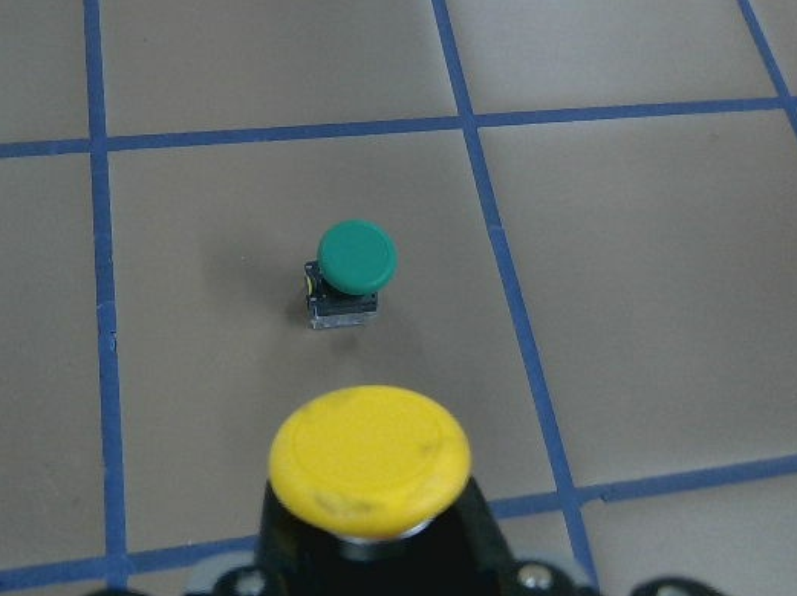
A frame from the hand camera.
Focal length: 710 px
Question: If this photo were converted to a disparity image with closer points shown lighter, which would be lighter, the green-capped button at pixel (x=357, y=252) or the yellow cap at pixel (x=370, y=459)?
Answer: the yellow cap

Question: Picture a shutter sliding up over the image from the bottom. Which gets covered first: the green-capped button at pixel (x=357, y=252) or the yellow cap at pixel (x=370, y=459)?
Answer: the yellow cap

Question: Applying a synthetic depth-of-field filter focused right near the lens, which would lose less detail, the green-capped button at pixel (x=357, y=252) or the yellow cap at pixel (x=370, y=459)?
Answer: the yellow cap

